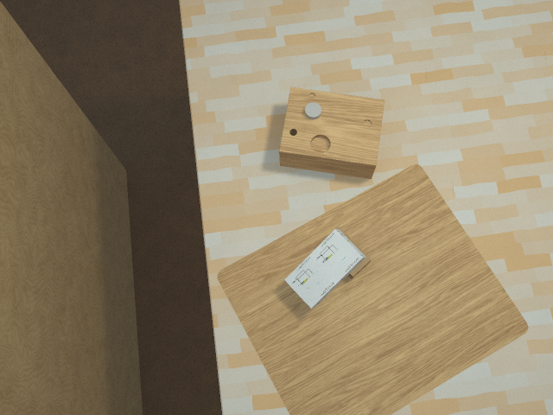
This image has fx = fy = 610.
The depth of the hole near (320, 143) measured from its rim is 10 mm.
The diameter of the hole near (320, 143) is 32 mm.
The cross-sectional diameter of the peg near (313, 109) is 26 mm.
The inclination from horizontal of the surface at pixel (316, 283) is 19°.
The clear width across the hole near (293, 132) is 12 mm.
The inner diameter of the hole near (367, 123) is 14 mm.
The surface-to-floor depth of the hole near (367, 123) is 4 mm.
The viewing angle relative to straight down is 17°.
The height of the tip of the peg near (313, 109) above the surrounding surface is 9 mm.
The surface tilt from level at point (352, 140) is 0°.
